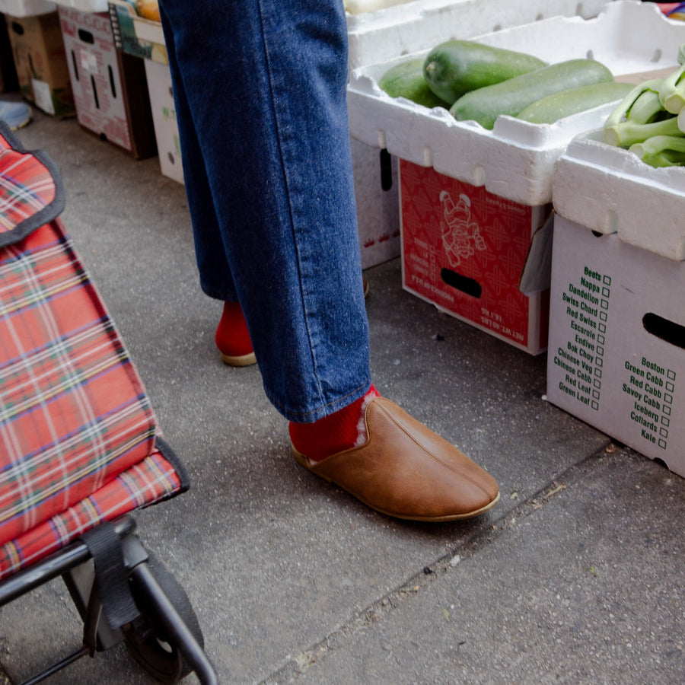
Question: Is the camera more than 3.8 feet away from the red cardboard box near (474,254)?
Answer: yep

Question: Depth of the green zucchini near (526,90) from the viewer? Tell me briefly.
Answer: Depth: 5.7 feet.

Question: Checking: how far is the produce crate in background near (107,84) from my camera right now? Tell me briefly.
Answer: Around 8.8 feet.

Question: How far is the red sock near (332,430) from me, looking through this camera? Tell me briefly.
Answer: Looks like 5.1 feet.

